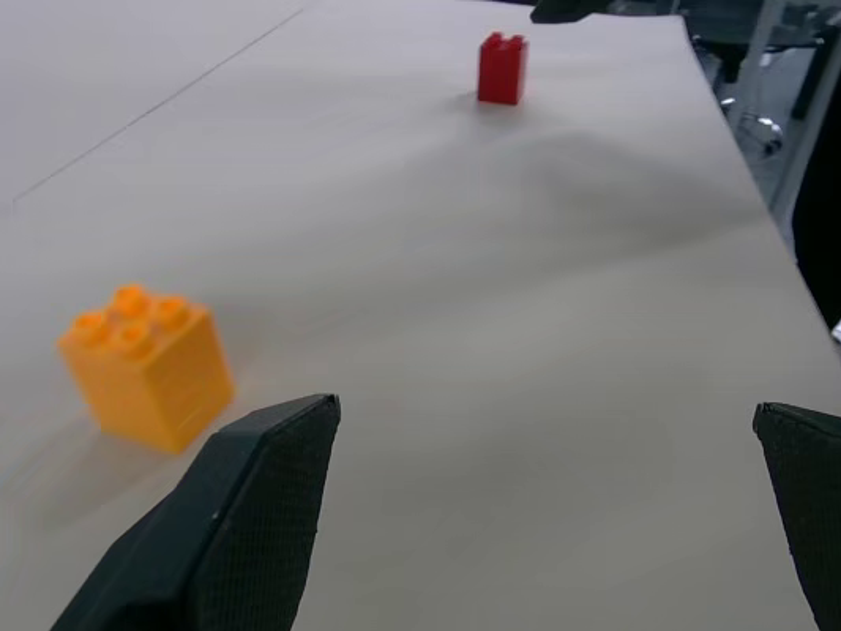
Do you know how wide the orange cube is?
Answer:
4.6 cm.
